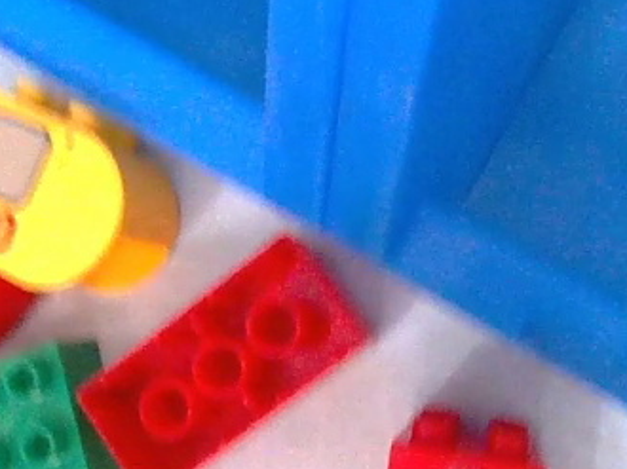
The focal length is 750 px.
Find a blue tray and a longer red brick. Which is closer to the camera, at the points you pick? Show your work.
Blue tray: at (346, 31), depth: about 9.9 cm
Longer red brick: at (223, 384), depth: about 17.3 cm
Comparison: 9.9 < 17.3
Closer: blue tray
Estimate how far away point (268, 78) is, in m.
0.114
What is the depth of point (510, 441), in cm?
15.8
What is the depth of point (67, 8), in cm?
15.2
